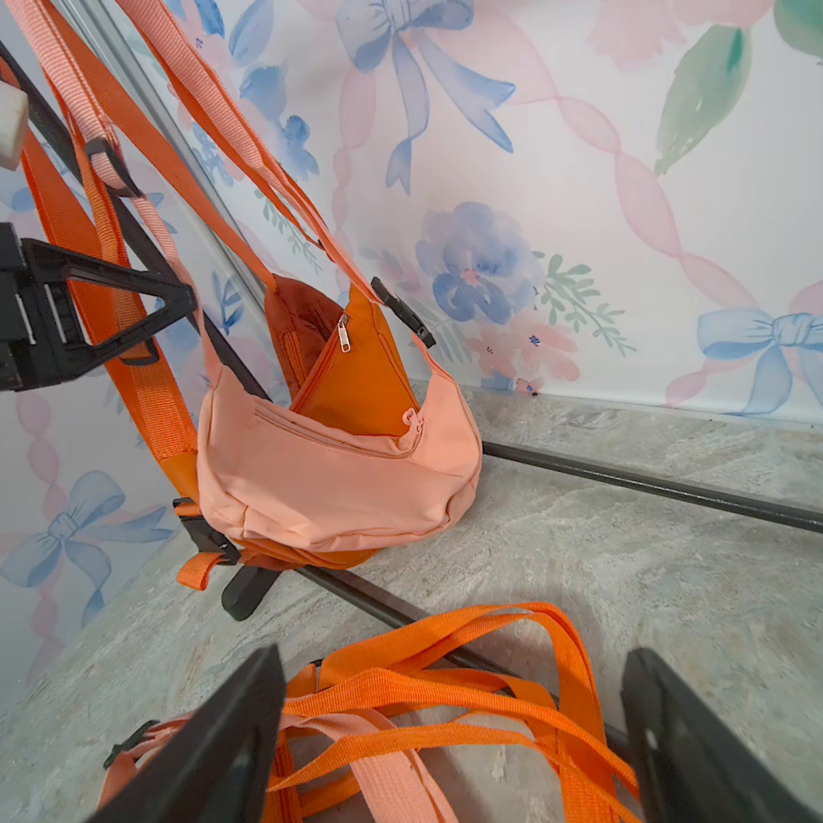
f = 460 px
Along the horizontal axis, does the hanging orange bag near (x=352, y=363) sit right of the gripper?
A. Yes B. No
B. No
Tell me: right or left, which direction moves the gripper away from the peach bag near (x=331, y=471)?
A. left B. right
B. right
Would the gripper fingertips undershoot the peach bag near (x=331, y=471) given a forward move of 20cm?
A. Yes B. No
A. Yes
